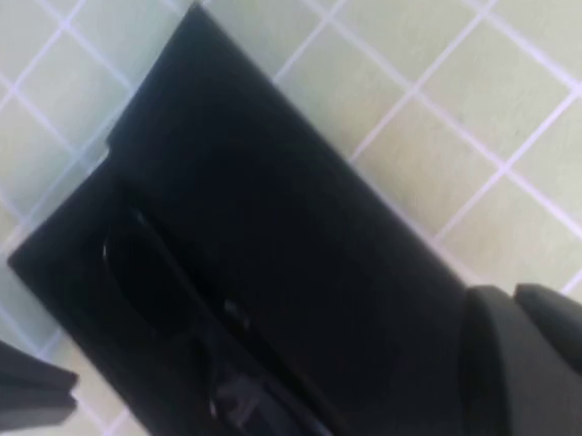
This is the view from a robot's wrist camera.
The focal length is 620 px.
the case located at 287,199 z-depth ... 21.8 centimeters
distance pixel 509,202 to pixel 175,360 ... 14.6 centimeters
pixel 509,202 z-depth ... 25.3 centimeters
pixel 175,360 z distance from camera ... 23.9 centimeters
pixel 86,297 camera distance ... 24.7 centimeters
viewer distance to pixel 191,266 ... 23.7 centimeters
measured depth of pixel 130,205 ... 24.4 centimeters
